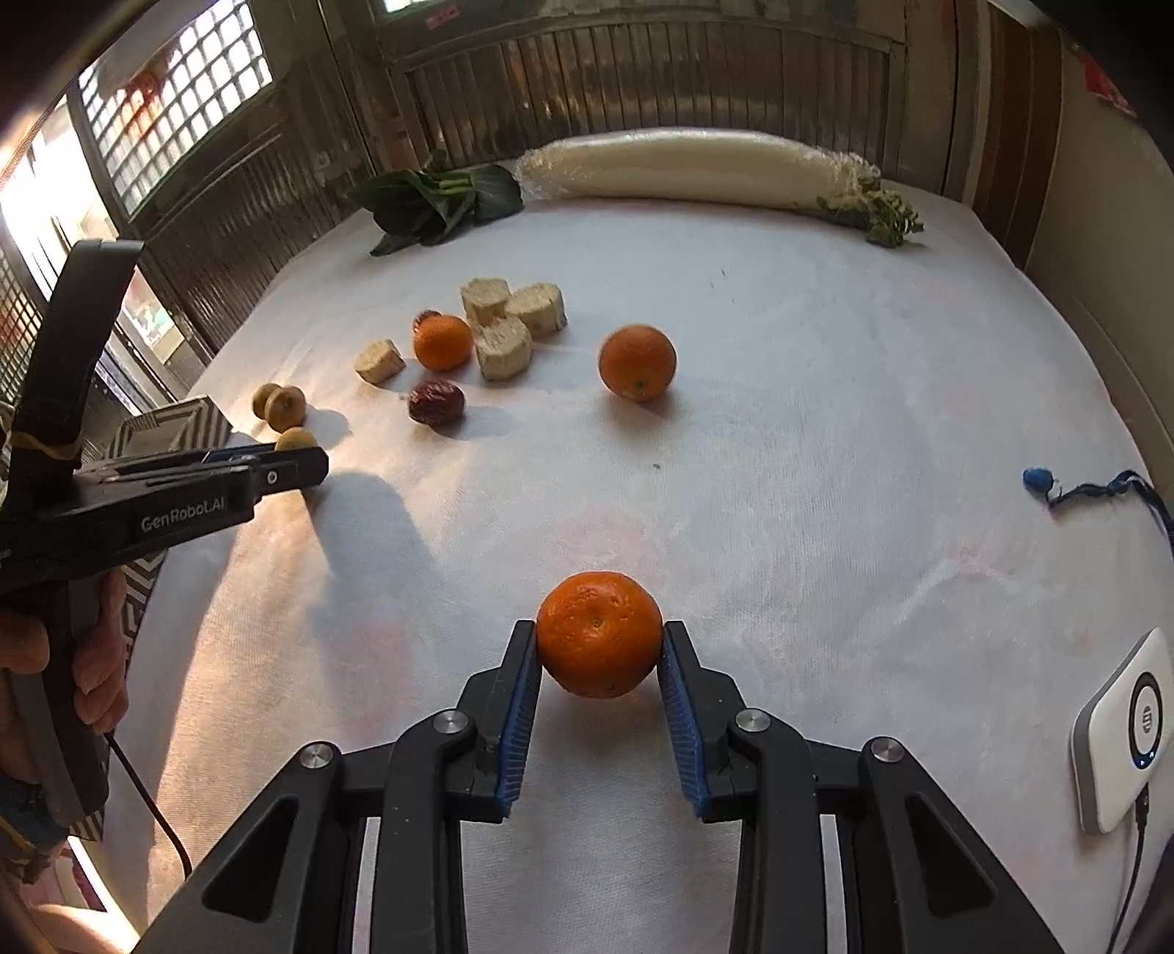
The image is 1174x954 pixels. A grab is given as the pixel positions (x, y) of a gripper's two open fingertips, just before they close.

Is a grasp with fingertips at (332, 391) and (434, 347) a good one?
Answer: No

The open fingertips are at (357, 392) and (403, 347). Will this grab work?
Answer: Yes

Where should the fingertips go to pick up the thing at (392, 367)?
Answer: [[346, 391], [415, 346]]

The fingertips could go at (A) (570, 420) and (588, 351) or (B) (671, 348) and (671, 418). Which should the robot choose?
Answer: B

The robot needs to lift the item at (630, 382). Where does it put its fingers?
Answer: [[580, 374], [695, 363]]

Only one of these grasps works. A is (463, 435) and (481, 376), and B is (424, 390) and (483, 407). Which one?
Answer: B

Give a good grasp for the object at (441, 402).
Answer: [[395, 415], [493, 404]]

